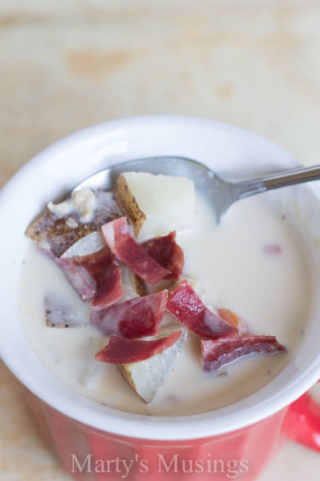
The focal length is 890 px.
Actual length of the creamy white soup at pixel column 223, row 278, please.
4.2 inches
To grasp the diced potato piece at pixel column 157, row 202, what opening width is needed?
1.1 inches
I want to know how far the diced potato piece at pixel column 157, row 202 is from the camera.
14.0 inches
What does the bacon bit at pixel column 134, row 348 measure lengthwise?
1.1 inches
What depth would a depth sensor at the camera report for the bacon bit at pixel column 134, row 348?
12.1 inches
